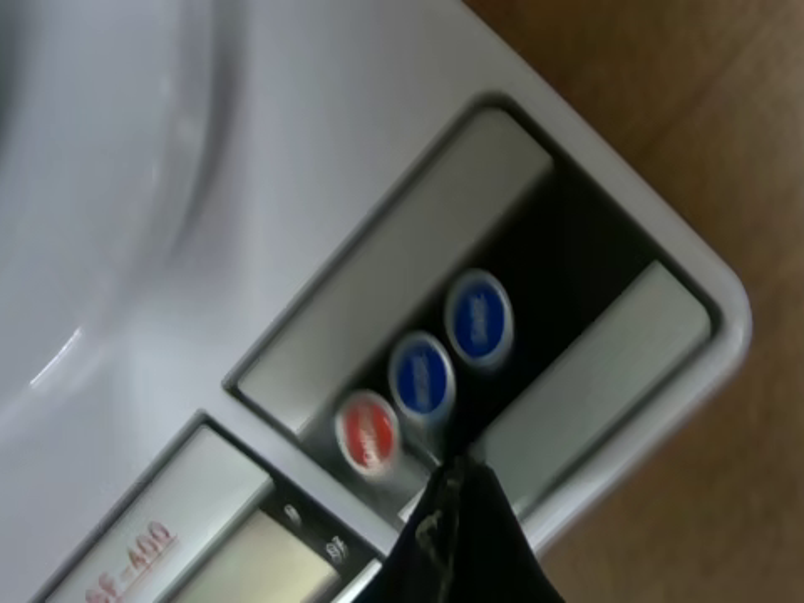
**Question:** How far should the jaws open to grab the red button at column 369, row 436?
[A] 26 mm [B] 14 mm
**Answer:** B

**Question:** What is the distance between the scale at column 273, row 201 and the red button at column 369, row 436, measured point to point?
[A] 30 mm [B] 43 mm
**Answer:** B

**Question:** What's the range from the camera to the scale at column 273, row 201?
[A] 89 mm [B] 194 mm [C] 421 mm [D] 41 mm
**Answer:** A

